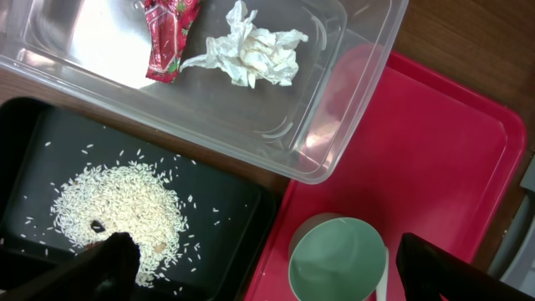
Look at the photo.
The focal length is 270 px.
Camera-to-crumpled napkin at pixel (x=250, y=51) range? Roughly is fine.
About 267 millimetres

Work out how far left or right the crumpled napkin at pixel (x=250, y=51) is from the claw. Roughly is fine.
Left by 17 millimetres

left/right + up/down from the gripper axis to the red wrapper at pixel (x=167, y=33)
Left by 99 millimetres / up by 59 millimetres

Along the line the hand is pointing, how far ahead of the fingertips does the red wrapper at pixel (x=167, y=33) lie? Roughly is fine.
About 220 millimetres

